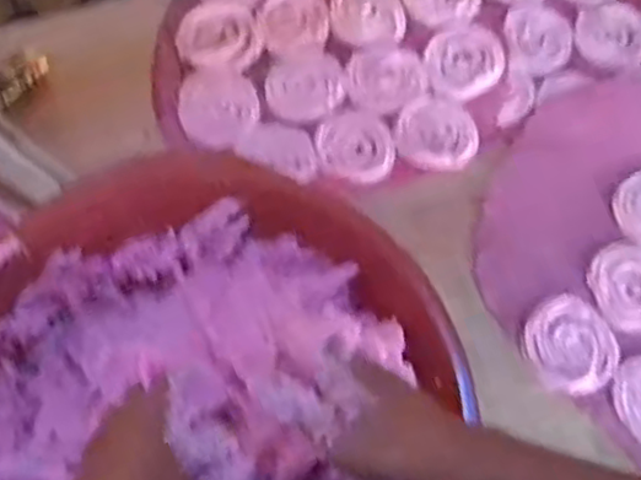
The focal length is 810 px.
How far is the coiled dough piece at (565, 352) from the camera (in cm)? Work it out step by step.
Edges: (542, 302), (601, 389)
Actual size ≈ 8.9 cm
Size in the image = √((601 − 542)² + (389 − 302)²) = 105 px
Distance from the camera = focal length × actual size ÷ size in the image = 810 × 8.9 ÷ 105 = 68.7 cm
